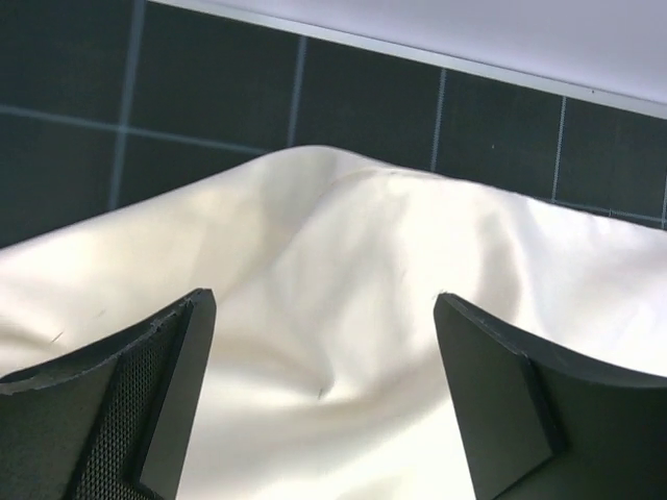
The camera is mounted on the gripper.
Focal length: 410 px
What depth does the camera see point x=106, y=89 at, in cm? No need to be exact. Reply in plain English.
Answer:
The camera is 24 cm from point x=106, y=89.
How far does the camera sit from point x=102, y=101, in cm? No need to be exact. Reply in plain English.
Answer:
It's about 24 cm away.
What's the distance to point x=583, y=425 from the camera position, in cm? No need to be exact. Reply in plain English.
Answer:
Approximately 6 cm.
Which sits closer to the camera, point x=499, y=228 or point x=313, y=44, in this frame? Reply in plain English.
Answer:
Looks like point x=499, y=228.
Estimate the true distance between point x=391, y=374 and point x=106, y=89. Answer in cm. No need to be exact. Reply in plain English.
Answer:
About 23 cm apart.
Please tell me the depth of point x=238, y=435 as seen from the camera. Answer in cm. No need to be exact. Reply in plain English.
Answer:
I'd estimate 19 cm.
